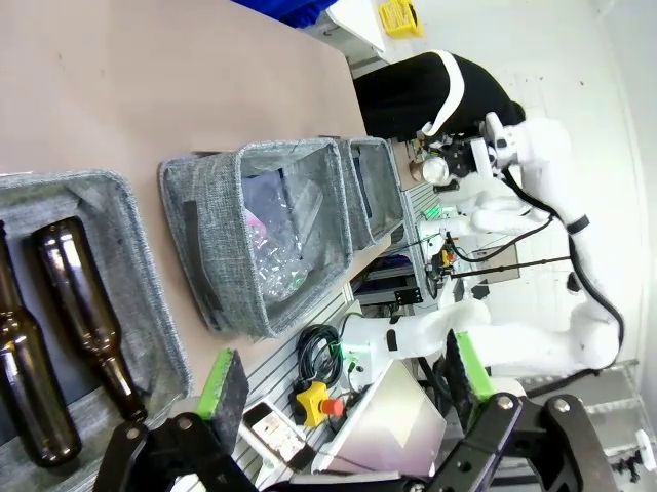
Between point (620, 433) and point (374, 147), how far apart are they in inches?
137.91

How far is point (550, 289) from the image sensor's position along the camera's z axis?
10.116 feet

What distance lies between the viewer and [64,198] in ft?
0.920

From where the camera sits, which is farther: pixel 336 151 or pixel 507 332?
pixel 507 332

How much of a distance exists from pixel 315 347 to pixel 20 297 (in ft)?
2.328

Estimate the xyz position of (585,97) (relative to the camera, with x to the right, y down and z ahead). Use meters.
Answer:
(2.343, -1.403, 2.622)

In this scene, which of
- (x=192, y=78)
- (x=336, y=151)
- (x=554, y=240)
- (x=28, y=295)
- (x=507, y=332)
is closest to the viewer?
(x=28, y=295)

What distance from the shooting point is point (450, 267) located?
2309mm

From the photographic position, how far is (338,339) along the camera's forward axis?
93.7 cm

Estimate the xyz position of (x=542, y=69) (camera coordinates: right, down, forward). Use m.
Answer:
(1.977, -1.688, 2.759)

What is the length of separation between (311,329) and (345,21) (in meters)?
1.028

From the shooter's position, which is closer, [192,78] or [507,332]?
[192,78]

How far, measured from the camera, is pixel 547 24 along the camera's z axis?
257.5 cm

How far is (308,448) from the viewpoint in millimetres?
628

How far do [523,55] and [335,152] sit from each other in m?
3.314

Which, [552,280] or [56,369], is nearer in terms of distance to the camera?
[56,369]

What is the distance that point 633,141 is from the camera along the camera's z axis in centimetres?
245.5

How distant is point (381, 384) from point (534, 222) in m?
1.242

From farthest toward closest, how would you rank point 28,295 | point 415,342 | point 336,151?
point 415,342 > point 336,151 > point 28,295

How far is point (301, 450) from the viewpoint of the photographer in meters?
0.617

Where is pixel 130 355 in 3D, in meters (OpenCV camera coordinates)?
(-0.195, 0.102, 0.323)

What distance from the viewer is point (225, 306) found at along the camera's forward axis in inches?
16.10

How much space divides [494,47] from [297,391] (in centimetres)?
350.3
